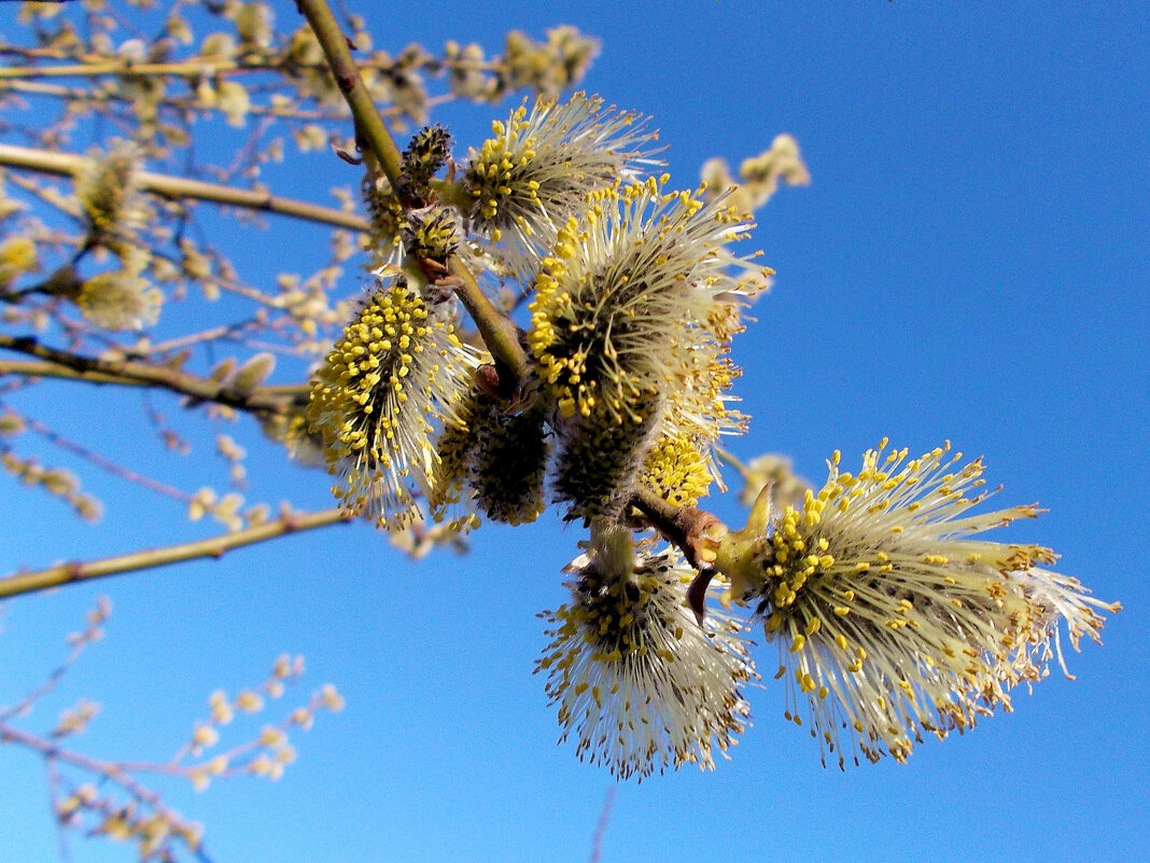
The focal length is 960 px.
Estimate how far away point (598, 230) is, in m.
0.116
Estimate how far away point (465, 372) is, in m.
0.121
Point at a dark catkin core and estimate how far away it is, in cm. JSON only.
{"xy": [509, 465], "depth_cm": 11.5}
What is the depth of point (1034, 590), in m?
0.105
